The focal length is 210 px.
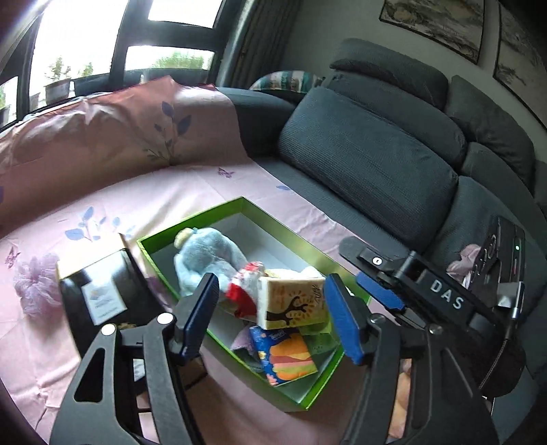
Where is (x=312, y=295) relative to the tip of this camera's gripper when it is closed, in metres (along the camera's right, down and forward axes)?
(0.042, 0.043, 0.085)

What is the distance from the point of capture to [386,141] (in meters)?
0.605

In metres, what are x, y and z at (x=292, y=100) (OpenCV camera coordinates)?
(0.090, -0.589, 0.875)

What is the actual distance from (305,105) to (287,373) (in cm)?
84.1

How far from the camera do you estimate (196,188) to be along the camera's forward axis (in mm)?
463

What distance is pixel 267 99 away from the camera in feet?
2.461

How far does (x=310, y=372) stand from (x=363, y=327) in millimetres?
153

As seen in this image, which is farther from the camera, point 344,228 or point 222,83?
point 222,83

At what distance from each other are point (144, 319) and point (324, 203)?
574mm

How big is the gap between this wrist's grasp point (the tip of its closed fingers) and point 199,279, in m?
0.133

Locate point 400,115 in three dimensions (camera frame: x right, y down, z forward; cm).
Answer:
(49.3, -42.1, 62.9)

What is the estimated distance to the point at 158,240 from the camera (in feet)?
0.839

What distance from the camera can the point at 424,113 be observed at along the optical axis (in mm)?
587

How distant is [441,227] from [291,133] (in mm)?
645

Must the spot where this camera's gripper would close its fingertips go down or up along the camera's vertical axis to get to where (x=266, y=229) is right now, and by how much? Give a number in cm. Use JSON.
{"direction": "up", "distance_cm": 2.5}

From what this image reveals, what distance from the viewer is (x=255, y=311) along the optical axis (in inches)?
8.48

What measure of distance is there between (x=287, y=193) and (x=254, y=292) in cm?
42.0

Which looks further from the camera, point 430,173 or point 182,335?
point 430,173

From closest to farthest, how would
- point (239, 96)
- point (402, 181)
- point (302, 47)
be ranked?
point (402, 181)
point (239, 96)
point (302, 47)

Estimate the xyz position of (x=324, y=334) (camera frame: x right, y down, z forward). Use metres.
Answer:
(0.065, 0.141, 0.237)

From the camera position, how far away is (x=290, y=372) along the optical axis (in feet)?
0.576

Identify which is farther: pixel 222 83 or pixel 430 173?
pixel 222 83

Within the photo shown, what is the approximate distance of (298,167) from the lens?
0.754m

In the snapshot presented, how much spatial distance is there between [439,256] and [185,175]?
0.838m

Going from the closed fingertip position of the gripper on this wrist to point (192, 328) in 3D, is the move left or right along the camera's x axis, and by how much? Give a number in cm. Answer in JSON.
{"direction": "left", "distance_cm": 3.4}

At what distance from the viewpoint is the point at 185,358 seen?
2.43 inches

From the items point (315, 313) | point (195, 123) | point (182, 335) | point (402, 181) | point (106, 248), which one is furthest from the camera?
point (402, 181)
